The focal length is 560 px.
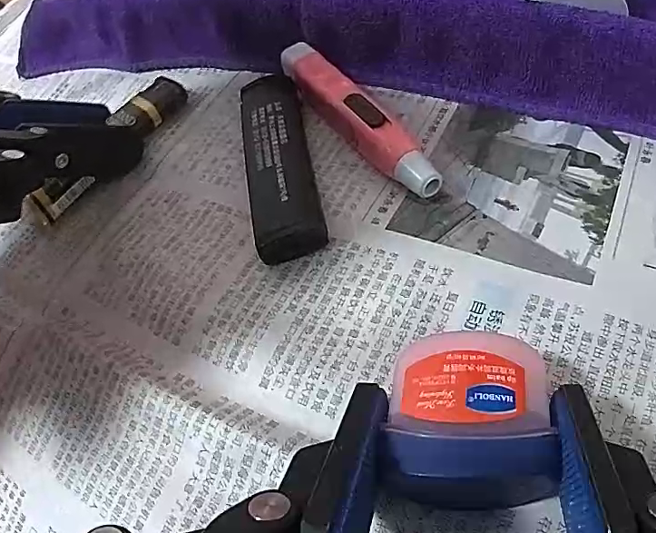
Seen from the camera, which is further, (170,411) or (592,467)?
(170,411)

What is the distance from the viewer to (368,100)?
171 mm

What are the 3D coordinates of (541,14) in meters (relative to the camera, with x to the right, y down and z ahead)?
(0.060, -0.076, 0.145)

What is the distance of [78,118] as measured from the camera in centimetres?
20.9

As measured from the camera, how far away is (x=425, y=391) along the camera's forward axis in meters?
0.108

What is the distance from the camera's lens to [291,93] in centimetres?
19.1

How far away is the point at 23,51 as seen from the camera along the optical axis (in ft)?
0.951

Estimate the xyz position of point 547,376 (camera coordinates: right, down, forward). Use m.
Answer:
(0.051, 0.026, 0.122)

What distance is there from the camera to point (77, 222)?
19.7cm

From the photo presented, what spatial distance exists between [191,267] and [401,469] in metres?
0.097

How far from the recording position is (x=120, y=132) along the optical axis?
7.69 inches

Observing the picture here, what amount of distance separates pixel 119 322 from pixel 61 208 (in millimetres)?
66

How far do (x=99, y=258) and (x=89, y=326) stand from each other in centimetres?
2.7

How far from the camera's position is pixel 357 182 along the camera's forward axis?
0.566 ft

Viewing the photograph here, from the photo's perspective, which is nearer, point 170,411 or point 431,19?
point 170,411

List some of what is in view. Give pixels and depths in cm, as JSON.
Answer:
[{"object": "orange lid", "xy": [466, 414], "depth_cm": 10.2}]

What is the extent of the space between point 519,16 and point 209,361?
0.437 feet

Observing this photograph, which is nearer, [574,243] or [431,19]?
[574,243]
